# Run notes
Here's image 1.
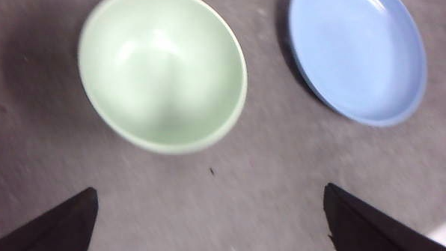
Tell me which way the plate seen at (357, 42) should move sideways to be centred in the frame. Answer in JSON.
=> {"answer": "left"}
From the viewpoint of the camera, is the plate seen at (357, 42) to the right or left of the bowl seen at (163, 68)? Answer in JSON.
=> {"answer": "right"}
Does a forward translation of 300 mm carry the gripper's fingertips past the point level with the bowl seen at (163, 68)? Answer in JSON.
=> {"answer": true}
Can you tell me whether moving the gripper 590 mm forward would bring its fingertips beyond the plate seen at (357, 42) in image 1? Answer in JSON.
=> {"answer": true}
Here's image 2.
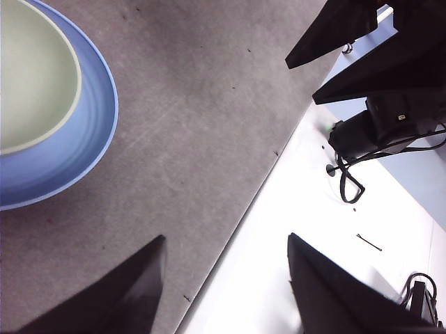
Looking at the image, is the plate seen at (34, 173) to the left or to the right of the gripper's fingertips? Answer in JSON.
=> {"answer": "left"}
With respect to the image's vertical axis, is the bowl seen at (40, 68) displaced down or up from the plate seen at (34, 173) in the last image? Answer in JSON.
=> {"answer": "up"}
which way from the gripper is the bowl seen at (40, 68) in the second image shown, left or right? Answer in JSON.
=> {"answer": "left"}
